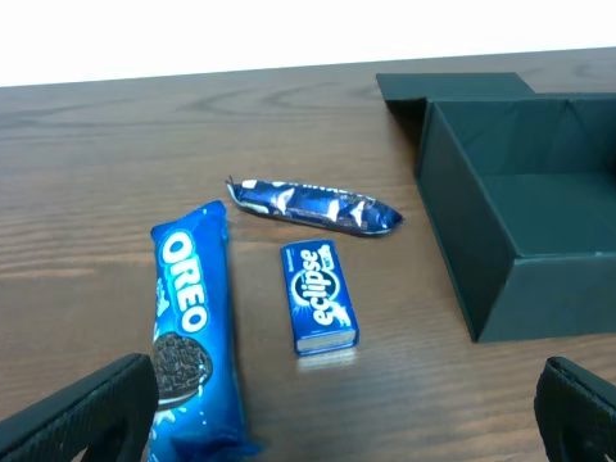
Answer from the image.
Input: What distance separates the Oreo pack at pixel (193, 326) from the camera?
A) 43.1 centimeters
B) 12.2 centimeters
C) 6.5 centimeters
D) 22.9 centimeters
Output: D
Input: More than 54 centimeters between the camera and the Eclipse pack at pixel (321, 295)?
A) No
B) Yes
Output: A
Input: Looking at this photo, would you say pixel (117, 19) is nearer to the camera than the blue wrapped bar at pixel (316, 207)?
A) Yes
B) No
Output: B
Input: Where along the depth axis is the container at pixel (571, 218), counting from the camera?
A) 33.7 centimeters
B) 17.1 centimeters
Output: A
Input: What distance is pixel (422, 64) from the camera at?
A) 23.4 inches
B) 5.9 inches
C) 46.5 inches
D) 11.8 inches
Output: A
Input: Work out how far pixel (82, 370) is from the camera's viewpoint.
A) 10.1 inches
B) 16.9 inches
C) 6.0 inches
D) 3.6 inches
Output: A
